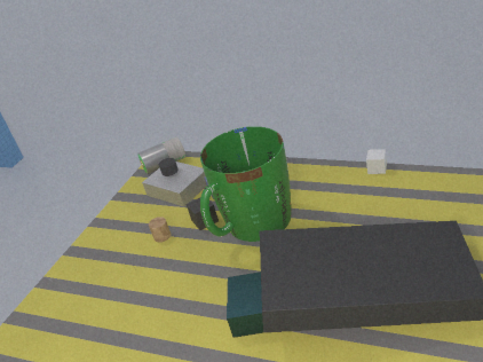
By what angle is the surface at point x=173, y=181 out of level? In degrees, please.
1 degree
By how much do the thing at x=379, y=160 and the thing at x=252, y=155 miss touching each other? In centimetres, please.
11.1 cm
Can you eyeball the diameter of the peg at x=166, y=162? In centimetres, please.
2.3 cm
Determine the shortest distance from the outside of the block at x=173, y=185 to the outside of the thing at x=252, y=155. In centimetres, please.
7.0 cm
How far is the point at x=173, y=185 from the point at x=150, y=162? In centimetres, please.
7.9 cm
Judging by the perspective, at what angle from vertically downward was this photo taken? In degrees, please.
56 degrees
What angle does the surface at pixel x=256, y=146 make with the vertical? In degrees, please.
2 degrees
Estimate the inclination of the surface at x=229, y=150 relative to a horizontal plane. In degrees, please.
88 degrees
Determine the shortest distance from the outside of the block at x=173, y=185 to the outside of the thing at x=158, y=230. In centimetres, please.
4.8 cm
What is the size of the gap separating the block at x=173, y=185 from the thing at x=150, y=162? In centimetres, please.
1.4 cm
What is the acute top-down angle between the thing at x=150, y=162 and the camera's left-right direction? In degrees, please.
26 degrees
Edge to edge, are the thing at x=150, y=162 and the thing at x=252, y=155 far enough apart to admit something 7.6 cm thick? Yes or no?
yes
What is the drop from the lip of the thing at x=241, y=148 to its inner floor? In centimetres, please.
10.3 cm
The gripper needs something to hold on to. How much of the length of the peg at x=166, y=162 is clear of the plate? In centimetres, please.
1.4 cm
